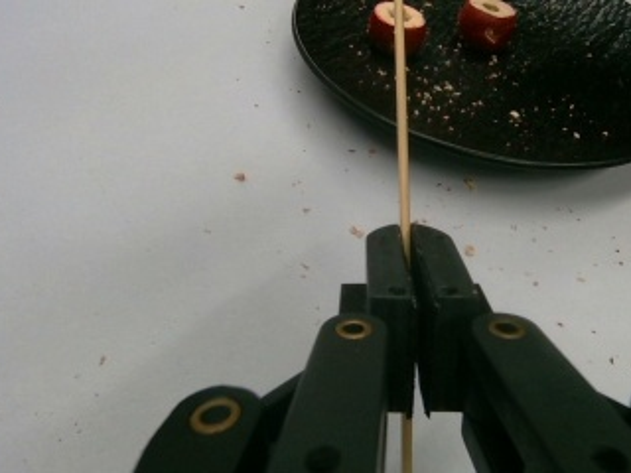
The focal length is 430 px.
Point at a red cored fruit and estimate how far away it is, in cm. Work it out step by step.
Location: (488, 24)
Edge pixels: (458, 26), (515, 26)
Size in pixels = 515 - 458 = 57 px
Physical size: about 3.0 cm
Depth = focal length * physical size / size in pixels = 430 * 3.0 / 57 = 22.6 cm
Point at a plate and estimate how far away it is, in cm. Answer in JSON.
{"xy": [576, 101], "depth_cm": 21.3}
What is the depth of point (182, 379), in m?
0.127
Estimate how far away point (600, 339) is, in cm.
14.7
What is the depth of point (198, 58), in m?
0.225
